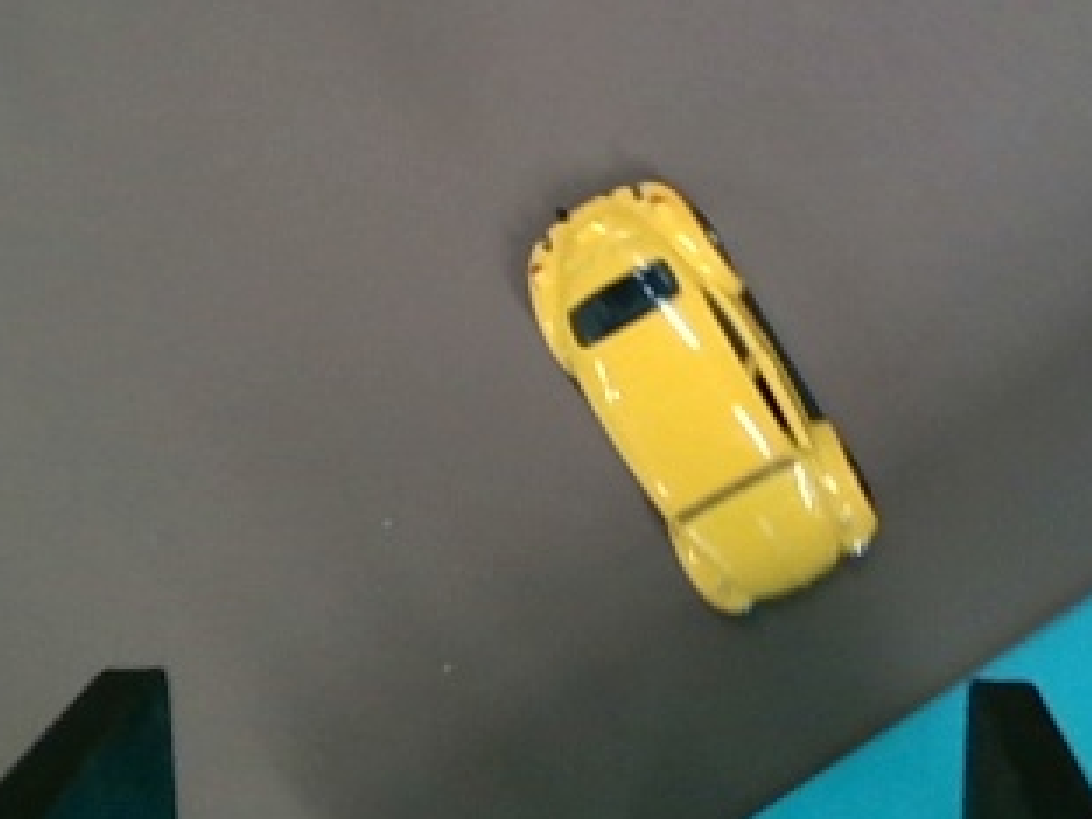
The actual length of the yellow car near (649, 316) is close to 104 millimetres.
